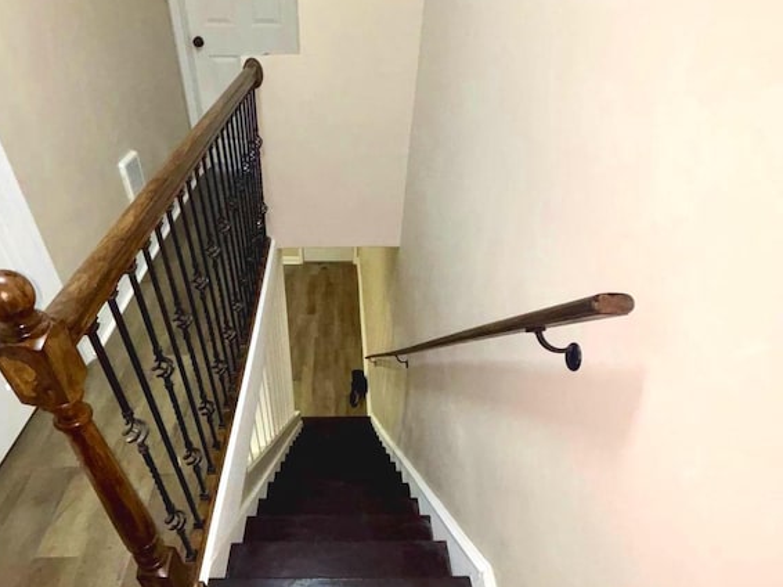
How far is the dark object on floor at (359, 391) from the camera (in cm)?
499.0
